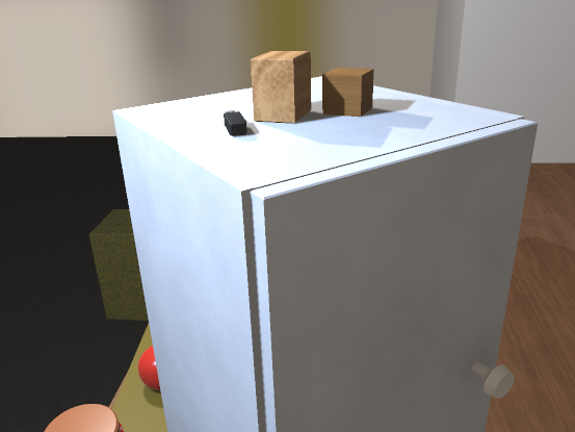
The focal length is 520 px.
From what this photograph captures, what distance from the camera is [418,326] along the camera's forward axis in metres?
0.386

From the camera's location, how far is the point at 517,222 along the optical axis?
0.411 meters

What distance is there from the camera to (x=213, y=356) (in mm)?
393

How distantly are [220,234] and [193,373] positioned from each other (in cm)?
19.0

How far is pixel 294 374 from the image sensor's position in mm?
329

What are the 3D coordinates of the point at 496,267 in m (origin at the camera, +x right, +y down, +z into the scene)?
(0.163, 0.040, 0.416)

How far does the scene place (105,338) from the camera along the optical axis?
2299mm

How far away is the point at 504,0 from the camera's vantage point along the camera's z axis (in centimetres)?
141.8

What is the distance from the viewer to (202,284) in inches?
14.68

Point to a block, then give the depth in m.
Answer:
(281, 85), 0.392 m

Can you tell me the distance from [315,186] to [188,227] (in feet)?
0.391

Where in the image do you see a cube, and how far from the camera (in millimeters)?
(347,92), 409 millimeters

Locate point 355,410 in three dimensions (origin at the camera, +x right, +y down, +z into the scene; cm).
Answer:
(4.8, 14.0, 37.8)

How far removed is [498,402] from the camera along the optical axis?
2.276ft

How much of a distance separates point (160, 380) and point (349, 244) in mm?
366

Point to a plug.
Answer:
(235, 123)
